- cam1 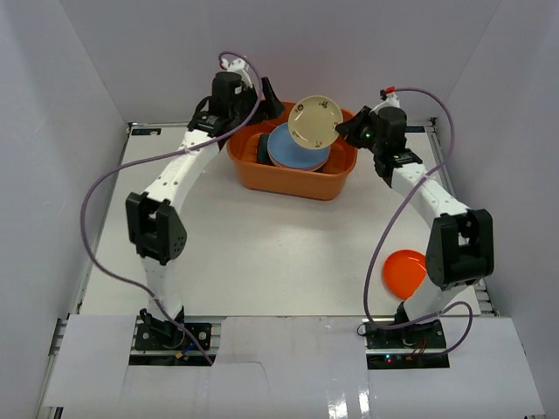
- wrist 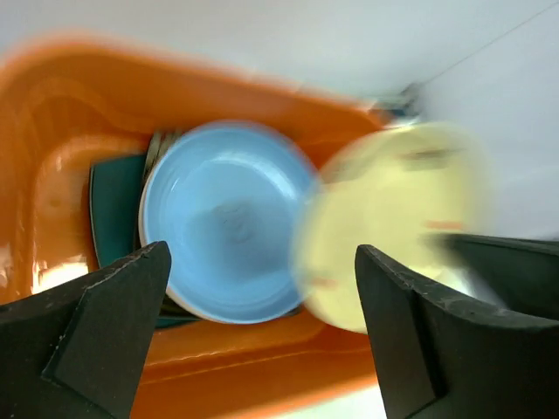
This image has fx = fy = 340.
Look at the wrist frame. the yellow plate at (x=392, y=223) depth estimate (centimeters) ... 24.7
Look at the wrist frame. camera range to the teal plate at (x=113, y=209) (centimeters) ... 31.7
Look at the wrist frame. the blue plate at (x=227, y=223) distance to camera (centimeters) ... 34.4
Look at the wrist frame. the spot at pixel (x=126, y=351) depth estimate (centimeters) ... 11.0
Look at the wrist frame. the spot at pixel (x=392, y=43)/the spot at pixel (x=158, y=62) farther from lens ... spot at pixel (x=392, y=43)
